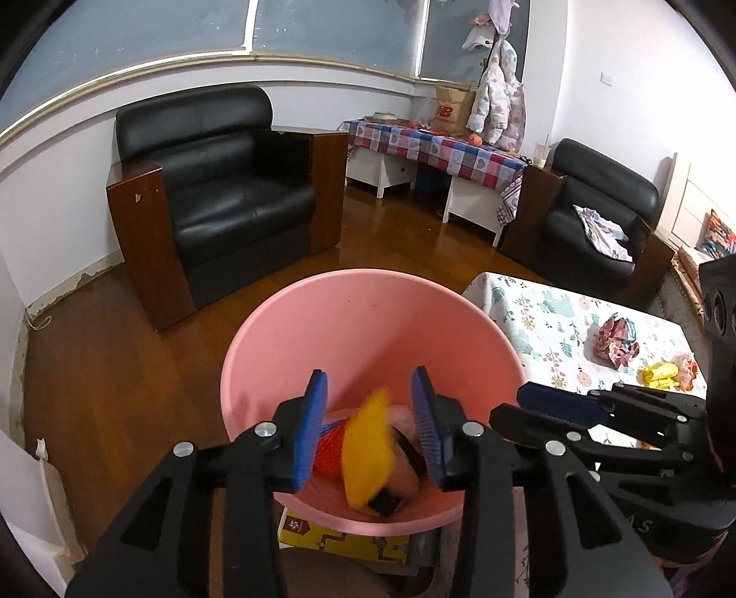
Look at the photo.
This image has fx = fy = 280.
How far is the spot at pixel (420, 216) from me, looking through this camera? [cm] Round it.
It's roughly 173 centimetres from the lens.
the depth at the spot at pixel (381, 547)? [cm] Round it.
26 centimetres, roughly.
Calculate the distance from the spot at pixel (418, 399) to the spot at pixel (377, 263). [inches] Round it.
46 inches or so.
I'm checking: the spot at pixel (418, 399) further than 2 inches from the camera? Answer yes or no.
yes
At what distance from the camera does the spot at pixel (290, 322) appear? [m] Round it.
Close to 0.24 metres.
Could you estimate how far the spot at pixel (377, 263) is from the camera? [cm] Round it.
Approximately 126 centimetres.
